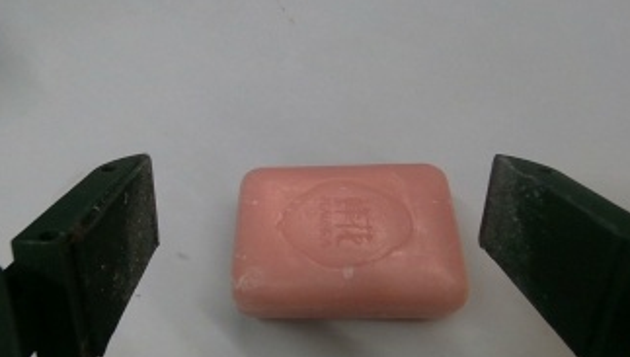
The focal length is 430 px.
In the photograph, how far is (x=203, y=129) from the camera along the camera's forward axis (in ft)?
0.678

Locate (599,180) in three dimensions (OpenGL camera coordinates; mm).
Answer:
(119, -1, -186)

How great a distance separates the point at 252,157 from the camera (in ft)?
0.646

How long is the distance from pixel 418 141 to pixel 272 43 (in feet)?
0.333

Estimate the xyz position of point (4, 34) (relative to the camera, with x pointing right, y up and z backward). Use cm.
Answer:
(-20.2, 9.4, -25.7)

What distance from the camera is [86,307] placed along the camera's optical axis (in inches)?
2.61

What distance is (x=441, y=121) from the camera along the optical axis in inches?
8.07

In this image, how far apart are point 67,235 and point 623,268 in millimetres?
85

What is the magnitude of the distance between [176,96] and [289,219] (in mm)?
113

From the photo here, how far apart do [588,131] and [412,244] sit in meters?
0.116

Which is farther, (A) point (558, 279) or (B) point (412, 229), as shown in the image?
(B) point (412, 229)

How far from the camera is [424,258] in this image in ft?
0.458

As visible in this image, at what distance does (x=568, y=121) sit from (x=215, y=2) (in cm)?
20.8

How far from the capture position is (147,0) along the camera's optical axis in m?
0.267

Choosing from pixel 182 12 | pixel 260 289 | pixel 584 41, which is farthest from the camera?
pixel 182 12

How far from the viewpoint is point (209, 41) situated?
24.2 cm

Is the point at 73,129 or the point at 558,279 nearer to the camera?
the point at 558,279

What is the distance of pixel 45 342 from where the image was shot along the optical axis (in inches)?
2.56

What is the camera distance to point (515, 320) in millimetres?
156

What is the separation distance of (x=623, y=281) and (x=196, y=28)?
242mm

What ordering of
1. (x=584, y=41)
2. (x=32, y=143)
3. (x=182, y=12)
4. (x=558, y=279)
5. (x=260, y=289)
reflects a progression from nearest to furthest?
(x=558, y=279), (x=260, y=289), (x=32, y=143), (x=584, y=41), (x=182, y=12)

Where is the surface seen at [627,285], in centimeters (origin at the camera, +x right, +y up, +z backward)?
(4.7, -1.6, -6.8)

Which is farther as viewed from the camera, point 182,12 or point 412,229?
point 182,12
